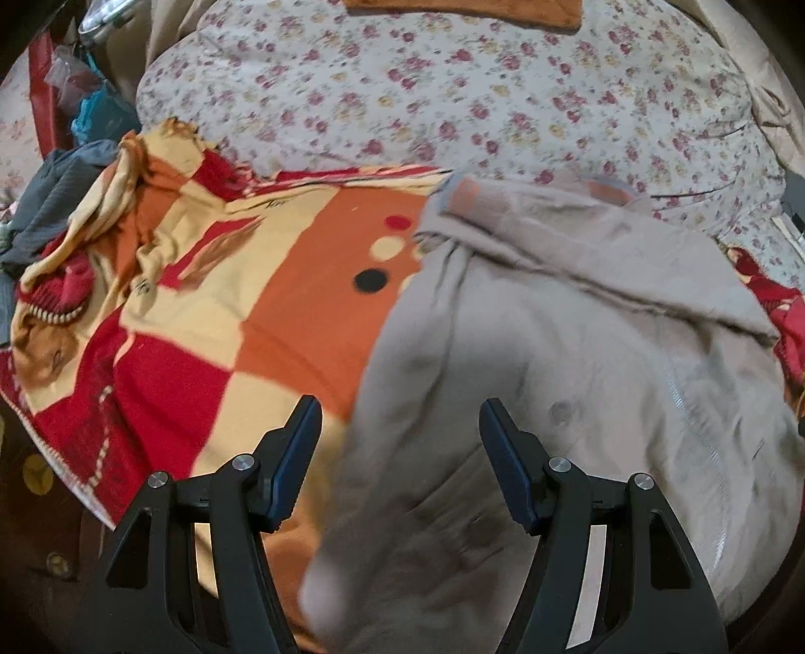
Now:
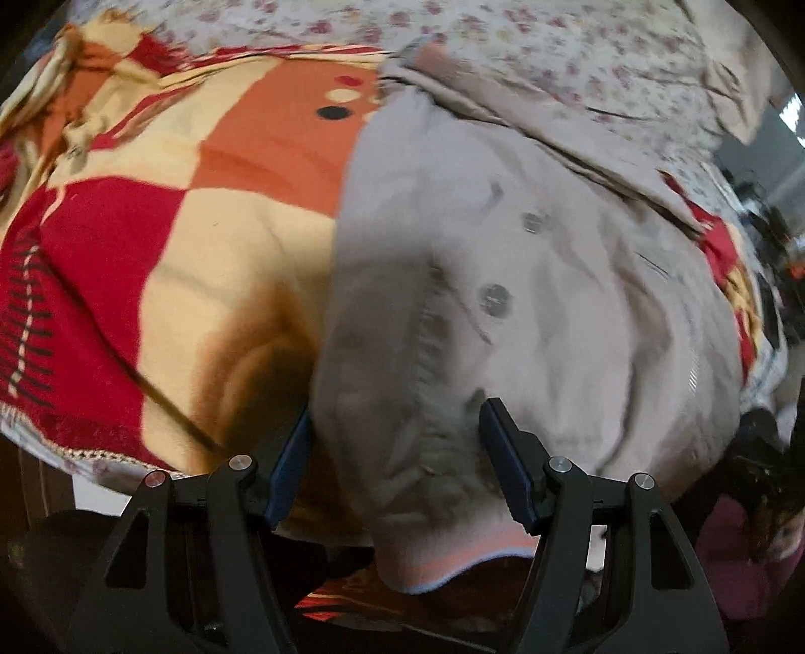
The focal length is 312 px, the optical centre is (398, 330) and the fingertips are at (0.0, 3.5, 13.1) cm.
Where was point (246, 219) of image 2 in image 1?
[277, 415]
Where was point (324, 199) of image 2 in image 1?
[344, 403]
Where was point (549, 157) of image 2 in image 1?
[599, 304]
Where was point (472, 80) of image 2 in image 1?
[511, 223]
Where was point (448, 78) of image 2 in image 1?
[487, 222]
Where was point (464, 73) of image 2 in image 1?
[501, 214]
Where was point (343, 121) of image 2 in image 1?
[377, 295]
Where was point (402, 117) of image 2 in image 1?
[429, 297]
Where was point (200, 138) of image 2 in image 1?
[244, 312]
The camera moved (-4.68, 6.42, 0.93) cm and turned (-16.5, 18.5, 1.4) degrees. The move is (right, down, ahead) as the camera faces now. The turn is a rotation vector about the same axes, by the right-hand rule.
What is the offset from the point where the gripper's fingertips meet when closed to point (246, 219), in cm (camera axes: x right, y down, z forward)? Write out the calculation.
Match in image 1: (277, 415)
Lens distortion: too large to triangulate
Estimated depth ≈ 13.8 cm
Right of the camera ≈ -7.8 cm
Down from the camera ≈ -5.7 cm
From the fingertips = (right, down, depth) - fingertips = (-7.8, -5.7, 13.8) - (0.0, 3.5, 13.1) = (-7.8, -9.2, 0.7) cm
Is that point where the fingertips would close? no
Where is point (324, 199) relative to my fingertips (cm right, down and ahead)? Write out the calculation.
Match in image 1: (344, 403)
Lens distortion: too large to triangulate
Estimated depth ≈ 15.3 cm
Right of the camera ≈ -4.0 cm
Down from the camera ≈ -7.0 cm
From the fingertips = (right, down, depth) - fingertips = (-4.0, -7.0, 15.3) - (0.0, 3.5, 13.1) = (-4.0, -10.5, 2.2) cm
Is that point where the fingertips would close? no
